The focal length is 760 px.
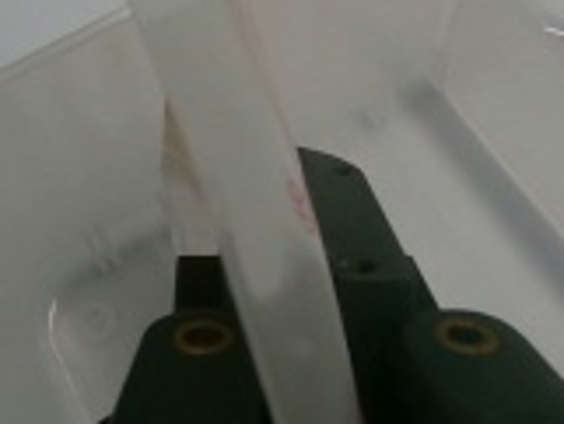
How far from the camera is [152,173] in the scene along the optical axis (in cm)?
22.0

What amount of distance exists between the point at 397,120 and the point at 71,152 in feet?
0.374

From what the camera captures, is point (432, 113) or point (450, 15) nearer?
point (450, 15)

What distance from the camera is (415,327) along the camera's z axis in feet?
0.248

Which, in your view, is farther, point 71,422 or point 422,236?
point 422,236

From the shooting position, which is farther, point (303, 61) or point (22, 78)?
point (303, 61)

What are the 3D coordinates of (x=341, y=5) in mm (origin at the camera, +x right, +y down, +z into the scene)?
(16, -55, 202)

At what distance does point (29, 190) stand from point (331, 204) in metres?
0.116

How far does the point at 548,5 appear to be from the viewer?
0.257 meters

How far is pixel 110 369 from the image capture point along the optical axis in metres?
0.225

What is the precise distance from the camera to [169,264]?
23.6 cm

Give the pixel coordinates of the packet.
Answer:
(222, 103)

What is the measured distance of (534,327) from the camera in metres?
0.230

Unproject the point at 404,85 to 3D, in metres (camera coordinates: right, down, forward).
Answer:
(0.040, -0.042, 0.255)

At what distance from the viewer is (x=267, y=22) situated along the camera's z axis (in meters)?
0.192

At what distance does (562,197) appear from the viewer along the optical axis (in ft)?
0.757

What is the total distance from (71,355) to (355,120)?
0.117m

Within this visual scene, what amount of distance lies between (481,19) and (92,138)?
11.3 centimetres
